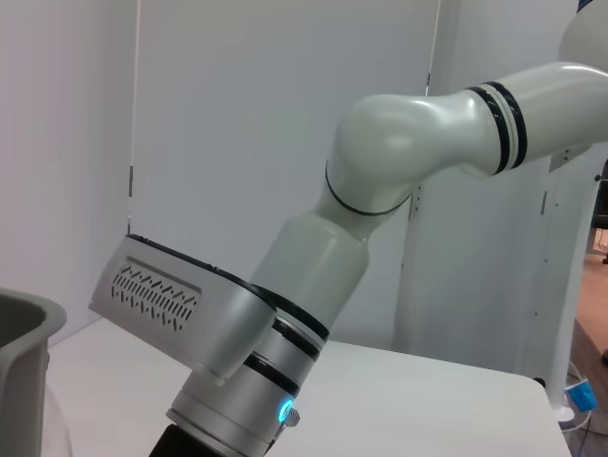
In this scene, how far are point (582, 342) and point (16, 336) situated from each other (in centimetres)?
283.6

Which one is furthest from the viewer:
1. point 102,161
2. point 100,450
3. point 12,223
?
point 102,161

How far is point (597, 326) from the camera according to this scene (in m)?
3.026

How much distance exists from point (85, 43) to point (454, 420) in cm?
58.2

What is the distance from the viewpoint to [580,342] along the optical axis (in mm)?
2764

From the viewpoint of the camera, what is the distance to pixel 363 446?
579mm

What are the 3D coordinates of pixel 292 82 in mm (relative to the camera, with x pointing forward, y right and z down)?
(807, -15, -190)

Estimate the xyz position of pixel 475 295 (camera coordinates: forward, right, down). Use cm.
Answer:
(85.8, 23.6, 9.3)

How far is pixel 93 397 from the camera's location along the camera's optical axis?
0.619m

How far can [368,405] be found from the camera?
26.06 inches

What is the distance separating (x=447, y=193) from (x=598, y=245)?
3943 mm

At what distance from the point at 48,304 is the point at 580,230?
150.0 centimetres

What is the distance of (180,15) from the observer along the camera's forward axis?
809mm

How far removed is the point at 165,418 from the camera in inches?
23.34

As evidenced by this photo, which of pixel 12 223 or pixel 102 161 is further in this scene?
pixel 102 161

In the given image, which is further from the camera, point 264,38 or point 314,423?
point 264,38

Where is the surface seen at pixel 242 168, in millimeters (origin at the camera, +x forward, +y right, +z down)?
(835, -83, -81)

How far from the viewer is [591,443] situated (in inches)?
73.53

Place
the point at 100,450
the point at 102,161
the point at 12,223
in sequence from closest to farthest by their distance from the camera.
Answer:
1. the point at 100,450
2. the point at 12,223
3. the point at 102,161

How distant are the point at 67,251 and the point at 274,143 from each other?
0.292m

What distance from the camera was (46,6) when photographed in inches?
25.09

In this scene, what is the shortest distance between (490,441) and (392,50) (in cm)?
47.2
